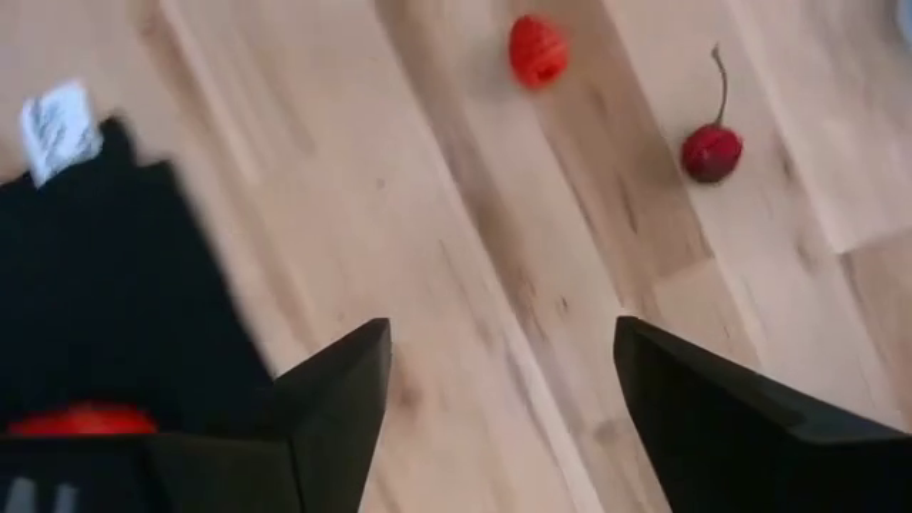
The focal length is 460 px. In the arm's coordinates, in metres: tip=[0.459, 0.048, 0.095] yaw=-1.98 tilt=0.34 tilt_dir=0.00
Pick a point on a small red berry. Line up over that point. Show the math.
Small red berry: at (537, 52)
Where the gripper would land: (519, 289)
Gap right in the picture ≈ 0.007 m
Gap up in the picture ≈ 0.095 m
Picture right, in the arm's axes = (cos(yaw), sin(yaw)) = (cos(-1.98), sin(-1.98)) = (-0.398, -0.917)
Picture up, in the arm's axes = (-sin(yaw), cos(yaw)) = (0.917, -0.398)
Move = gap right × picture right + gap up × picture up = 0.007 × (-0.398, -0.917) + 0.095 × (0.917, -0.398) = (0.084, -0.044) m
Target = tip + move = (0.459, 0.048) + (0.084, -0.044) = (0.543, 0.004) m
Distance to move = √(0.084² + (-0.044)²) = 0.095 m
Lined up before moving (within 0.02 m)? 0.095 ≥ 0.02, so no
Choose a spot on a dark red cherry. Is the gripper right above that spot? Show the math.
Dark red cherry: at (711, 150)
Where the gripper would land: (519, 289)
Gap right in the picture ≈ 0.074 m
Gap up in the picture ≈ 0.057 m
Picture right, in the arm's axes = (cos(yaw), sin(yaw)) = (cos(-1.98), sin(-1.98)) = (-0.398, -0.917)
Picture up, in the arm's axes = (-sin(yaw), cos(yaw)) = (0.917, -0.398)
Move = gap right × picture right + gap up × picture up = 0.074 × (-0.398, -0.917) + 0.057 × (0.917, -0.398) = (0.023, -0.091) m
Target = tip + move = (0.459, 0.048) + (0.023, -0.091) = (0.482, -0.043) m
Distance to move = √(0.023² + (-0.091)²) = 0.094 m
Lined up (within 0.02 m)? 0.094 ≥ 0.02, so no
